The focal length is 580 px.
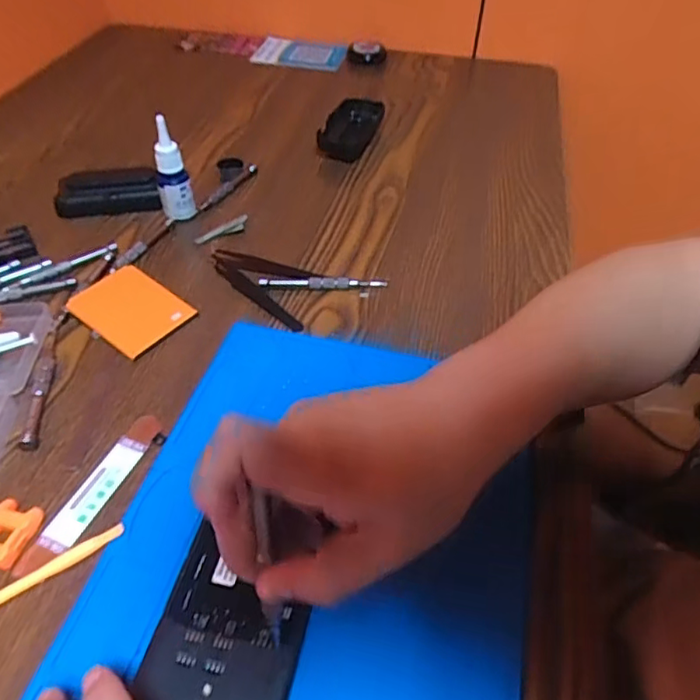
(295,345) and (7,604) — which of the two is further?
(295,345)

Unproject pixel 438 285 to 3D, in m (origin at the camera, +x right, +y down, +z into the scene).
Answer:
(0.077, -0.057, 0.504)

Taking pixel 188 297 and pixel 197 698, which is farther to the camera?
pixel 188 297

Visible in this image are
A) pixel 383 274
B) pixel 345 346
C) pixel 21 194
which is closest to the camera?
pixel 345 346

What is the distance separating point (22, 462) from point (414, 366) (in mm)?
270

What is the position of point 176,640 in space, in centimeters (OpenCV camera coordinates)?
(-8.6, 14.5, 28.8)

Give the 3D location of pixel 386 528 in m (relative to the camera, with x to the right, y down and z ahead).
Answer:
(0.015, 0.073, 0.237)

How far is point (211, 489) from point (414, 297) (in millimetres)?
304

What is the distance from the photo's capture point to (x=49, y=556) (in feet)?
1.064

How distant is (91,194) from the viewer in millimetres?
558

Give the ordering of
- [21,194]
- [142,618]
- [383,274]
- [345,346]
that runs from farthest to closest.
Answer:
[21,194] → [383,274] → [345,346] → [142,618]

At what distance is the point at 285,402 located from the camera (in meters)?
0.404

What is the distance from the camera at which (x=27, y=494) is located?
351 millimetres

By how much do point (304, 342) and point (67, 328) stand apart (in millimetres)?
184

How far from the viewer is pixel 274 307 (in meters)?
0.467

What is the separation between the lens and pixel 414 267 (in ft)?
1.666

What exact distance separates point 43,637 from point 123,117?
1.781 feet

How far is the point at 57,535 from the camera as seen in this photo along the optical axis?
33.2 centimetres

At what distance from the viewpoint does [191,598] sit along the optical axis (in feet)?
1.007

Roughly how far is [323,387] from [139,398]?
0.421ft

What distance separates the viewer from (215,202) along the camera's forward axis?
1.885 feet

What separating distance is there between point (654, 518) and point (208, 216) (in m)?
0.546
